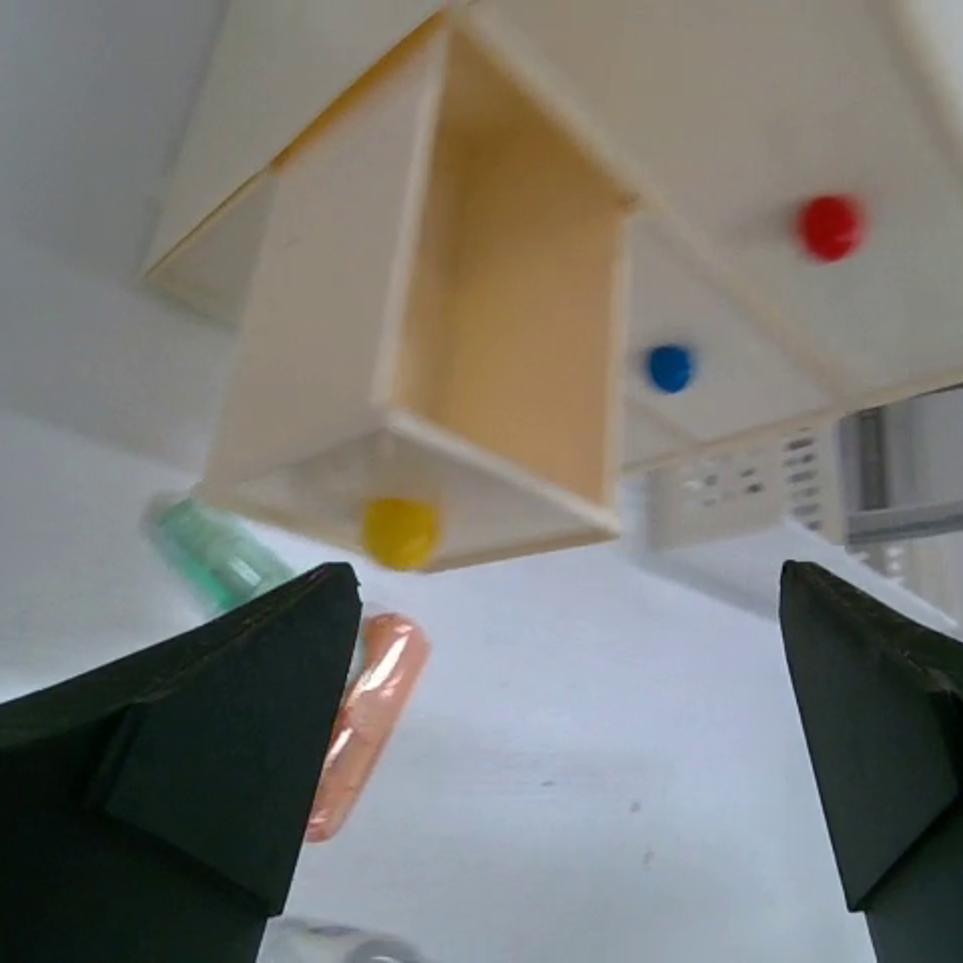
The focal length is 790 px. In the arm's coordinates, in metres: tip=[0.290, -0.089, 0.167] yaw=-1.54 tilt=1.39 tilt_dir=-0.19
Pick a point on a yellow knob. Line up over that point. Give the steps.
Yellow knob: at (398, 526)
Spot straight below the gripper: (171, 675)
Offset right in the image ~ -0.004 m
Offset up in the image ~ 0.020 m
Image right, in the arm's axes = (cos(yaw), sin(yaw)) = (cos(-1.54), sin(-1.54)) = (0.031, -1.000)
Image up, in the arm's axes = (-sin(yaw), cos(yaw)) = (1.000, 0.031)
Move = offset right * image right + offset up * image up = -0.004 * (0.031, -1.000) + 0.020 * (1.000, 0.031) = (0.020, 0.005) m
Goal = tip + move = (0.290, -0.089) + (0.020, 0.005) = (0.310, -0.084) m
Distance to move = sqrt(0.020**2 + 0.005**2) = 0.021 m
Lined up before moving (within 0.02 m)? 0.021 >= 0.02, so no
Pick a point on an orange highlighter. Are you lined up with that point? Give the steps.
Orange highlighter: at (394, 640)
Spot straight below the gripper: (171, 675)
Offset right in the image ~ 0.075 m
Offset up in the image ~ 0.022 m
Image right, in the arm's axes = (cos(yaw), sin(yaw)) = (cos(-1.54), sin(-1.54)) = (0.031, -1.000)
Image up, in the arm's axes = (-sin(yaw), cos(yaw)) = (1.000, 0.031)
Move = offset right * image right + offset up * image up = 0.075 * (0.031, -1.000) + 0.022 * (1.000, 0.031) = (0.024, -0.074) m
Goal = tip + move = (0.290, -0.089) + (0.024, -0.074) = (0.314, -0.163) m
Distance to move = sqrt(0.024**2 + (-0.074)**2) = 0.078 m
Lined up (within 0.02 m)? 0.078 >= 0.02, so no
